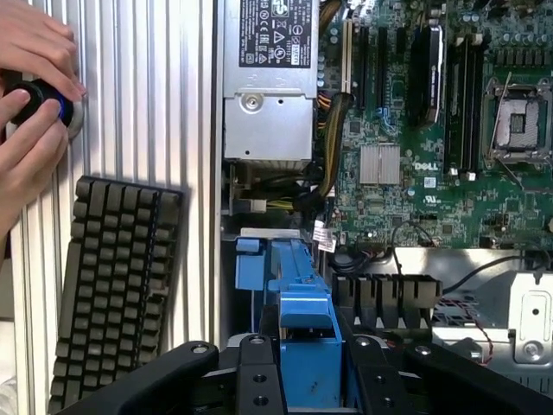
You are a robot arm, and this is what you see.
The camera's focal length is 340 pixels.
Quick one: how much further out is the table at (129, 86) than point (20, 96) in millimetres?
67
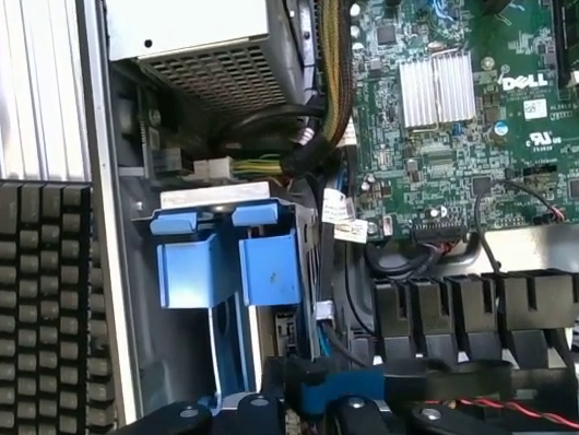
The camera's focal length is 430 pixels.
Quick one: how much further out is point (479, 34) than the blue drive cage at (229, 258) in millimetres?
100
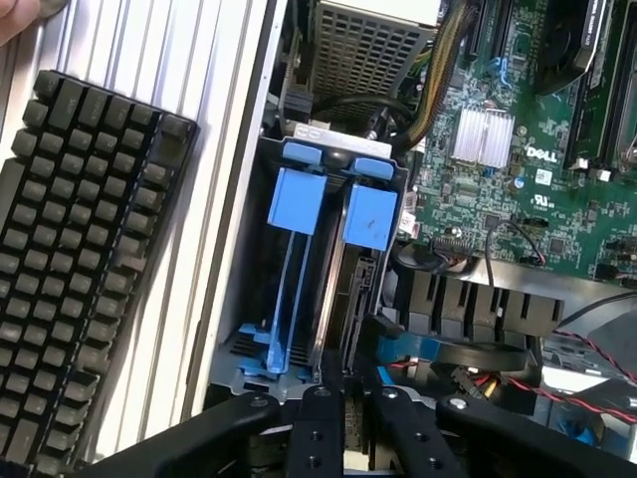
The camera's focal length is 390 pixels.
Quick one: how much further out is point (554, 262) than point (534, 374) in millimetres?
85
